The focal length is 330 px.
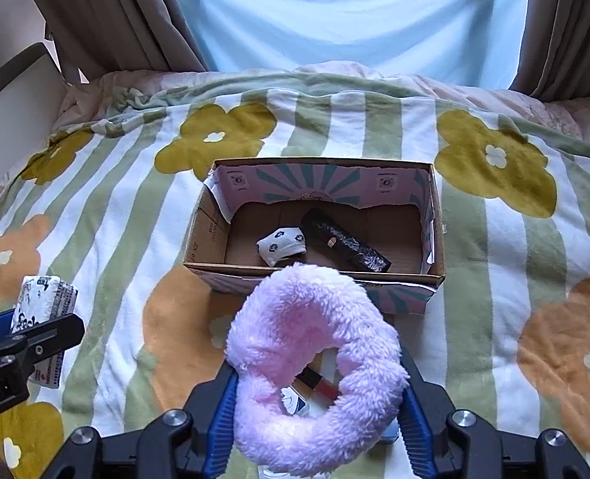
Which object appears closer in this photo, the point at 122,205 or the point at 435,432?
the point at 435,432

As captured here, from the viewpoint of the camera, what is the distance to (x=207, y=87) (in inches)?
29.96

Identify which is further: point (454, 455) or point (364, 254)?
point (364, 254)

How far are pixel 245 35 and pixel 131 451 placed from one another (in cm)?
109.2

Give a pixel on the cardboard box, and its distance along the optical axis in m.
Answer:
[315,233], 0.463 m

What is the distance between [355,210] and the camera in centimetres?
48.3

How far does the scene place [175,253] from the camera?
494 mm

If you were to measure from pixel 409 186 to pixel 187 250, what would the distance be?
313 mm

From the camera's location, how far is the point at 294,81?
0.691 meters

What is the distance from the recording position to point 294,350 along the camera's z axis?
10.9cm

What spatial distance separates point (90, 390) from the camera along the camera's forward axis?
0.368 meters

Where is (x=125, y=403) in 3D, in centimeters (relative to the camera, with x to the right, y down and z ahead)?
(-24.0, 21.7, 35.6)

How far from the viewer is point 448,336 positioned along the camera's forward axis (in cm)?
36.3

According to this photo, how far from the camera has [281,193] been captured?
48.7 cm

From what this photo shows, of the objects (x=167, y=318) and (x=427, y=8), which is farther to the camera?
(x=427, y=8)

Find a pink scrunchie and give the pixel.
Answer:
[316, 372]

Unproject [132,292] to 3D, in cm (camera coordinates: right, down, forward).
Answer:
(-25.9, 7.8, 45.8)

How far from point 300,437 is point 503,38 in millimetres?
1088
